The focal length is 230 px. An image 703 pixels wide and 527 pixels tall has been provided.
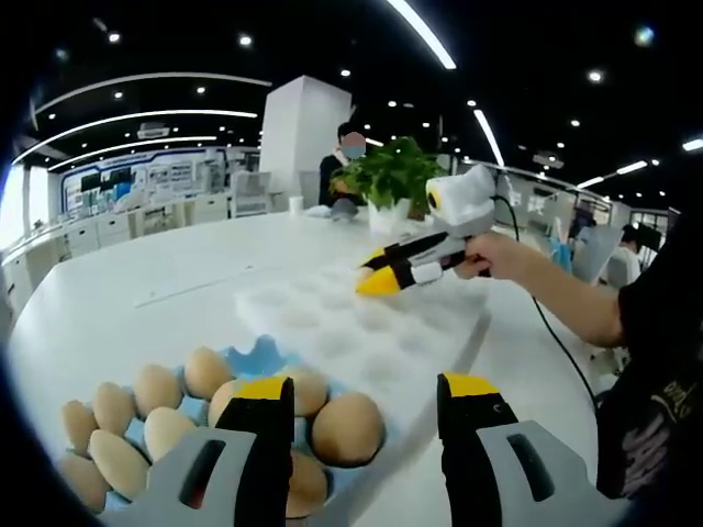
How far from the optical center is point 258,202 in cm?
259.5

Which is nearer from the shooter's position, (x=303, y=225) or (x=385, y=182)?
(x=385, y=182)

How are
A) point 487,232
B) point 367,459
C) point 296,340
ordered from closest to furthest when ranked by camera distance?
point 367,459, point 296,340, point 487,232

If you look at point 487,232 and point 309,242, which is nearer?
point 487,232

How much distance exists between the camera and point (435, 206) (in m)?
0.256

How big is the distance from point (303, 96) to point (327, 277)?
3380mm

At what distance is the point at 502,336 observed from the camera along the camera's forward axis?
26.3 cm

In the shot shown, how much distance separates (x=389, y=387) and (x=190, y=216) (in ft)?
9.463

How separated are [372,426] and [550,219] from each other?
22.121 feet

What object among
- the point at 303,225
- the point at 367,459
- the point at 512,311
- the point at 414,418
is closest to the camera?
the point at 367,459

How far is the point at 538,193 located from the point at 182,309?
682.3 cm

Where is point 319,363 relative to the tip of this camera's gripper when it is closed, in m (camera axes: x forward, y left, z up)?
(0.044, 0.029, -0.023)

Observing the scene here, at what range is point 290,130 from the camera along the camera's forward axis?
2758 mm

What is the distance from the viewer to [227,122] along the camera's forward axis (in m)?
4.234

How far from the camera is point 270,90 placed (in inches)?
115.10

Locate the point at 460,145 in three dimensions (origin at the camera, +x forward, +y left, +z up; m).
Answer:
(4.512, -2.334, 2.863)

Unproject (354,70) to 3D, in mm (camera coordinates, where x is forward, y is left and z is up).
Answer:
(2596, 89, 3005)

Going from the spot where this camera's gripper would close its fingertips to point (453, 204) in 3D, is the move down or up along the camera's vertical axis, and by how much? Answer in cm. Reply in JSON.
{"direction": "up", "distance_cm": 11.8}

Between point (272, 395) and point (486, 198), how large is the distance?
0.255 meters

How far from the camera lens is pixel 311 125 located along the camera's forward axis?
2822 millimetres

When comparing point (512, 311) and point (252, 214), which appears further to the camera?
point (252, 214)

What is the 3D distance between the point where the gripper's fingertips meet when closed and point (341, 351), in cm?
6.6

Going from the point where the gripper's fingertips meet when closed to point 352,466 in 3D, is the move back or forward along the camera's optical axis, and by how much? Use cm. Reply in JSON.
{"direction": "back", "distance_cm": 3.1}

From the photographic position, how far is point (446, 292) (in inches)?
12.39

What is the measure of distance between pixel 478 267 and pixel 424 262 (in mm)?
82

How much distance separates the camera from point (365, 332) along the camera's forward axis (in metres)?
0.217

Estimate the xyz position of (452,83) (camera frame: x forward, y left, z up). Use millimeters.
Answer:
(2572, -1429, 2877)
